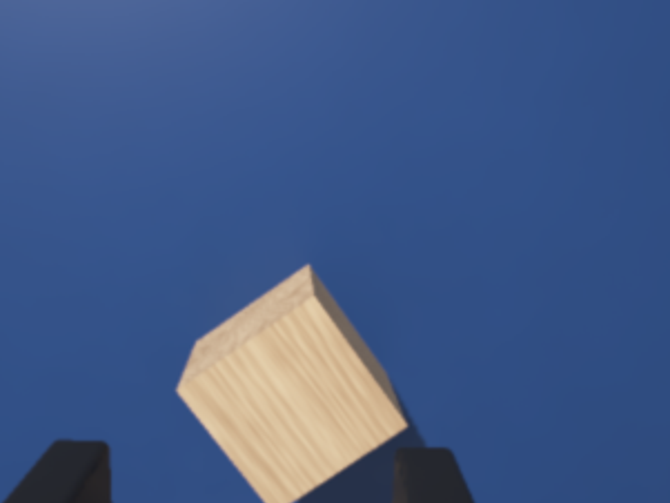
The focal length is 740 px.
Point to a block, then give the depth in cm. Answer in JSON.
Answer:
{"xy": [290, 390], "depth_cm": 22.6}

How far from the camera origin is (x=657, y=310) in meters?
0.285

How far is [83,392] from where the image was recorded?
0.903 feet

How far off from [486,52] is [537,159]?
0.042 metres

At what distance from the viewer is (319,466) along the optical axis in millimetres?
231

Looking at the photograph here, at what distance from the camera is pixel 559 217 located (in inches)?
10.87

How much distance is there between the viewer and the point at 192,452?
28.2 cm

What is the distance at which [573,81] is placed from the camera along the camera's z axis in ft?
0.879

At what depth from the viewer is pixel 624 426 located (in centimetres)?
29.2

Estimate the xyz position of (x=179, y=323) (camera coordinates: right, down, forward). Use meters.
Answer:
(-0.058, 0.027, 0.273)

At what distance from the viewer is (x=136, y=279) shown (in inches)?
10.60

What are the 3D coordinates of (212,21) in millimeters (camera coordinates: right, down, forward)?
(-42, -79, 256)
